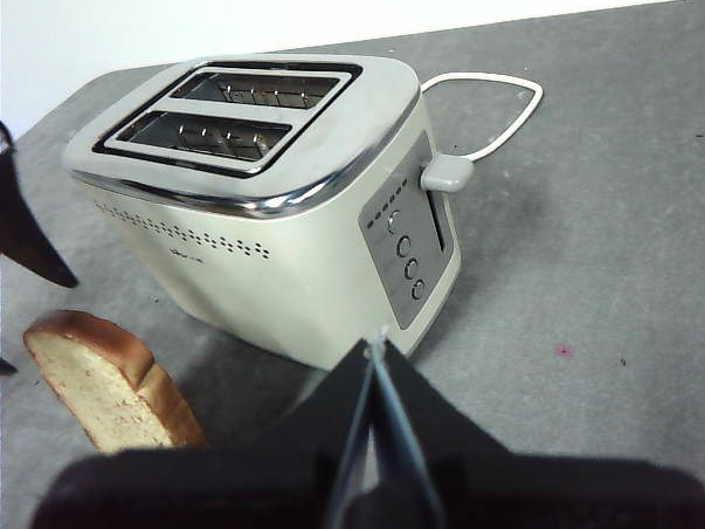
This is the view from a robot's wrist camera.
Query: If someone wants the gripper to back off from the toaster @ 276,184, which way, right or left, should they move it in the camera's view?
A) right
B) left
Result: A) right
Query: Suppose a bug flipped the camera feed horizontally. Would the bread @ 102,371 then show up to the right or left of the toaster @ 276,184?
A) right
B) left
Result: A) right
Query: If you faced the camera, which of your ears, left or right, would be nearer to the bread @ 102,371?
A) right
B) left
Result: A) right
